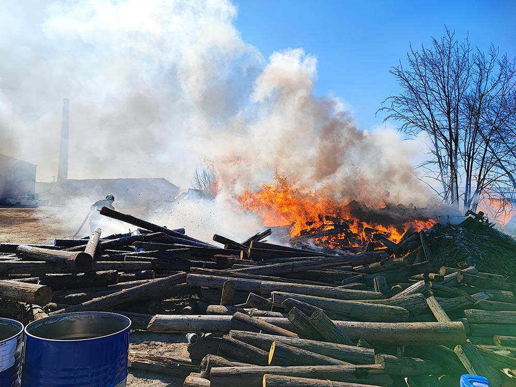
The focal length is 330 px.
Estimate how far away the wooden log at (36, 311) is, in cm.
579.3
